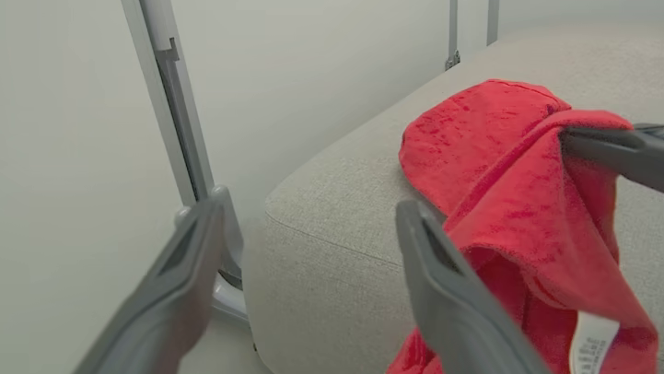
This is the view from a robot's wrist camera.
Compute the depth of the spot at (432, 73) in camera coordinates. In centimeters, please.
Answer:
139.9cm
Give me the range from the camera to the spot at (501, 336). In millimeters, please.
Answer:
69mm
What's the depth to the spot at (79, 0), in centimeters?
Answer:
53.3cm
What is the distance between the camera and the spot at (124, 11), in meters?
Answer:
0.585m
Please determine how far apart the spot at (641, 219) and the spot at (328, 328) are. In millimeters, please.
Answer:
294mm
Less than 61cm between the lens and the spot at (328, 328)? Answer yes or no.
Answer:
yes
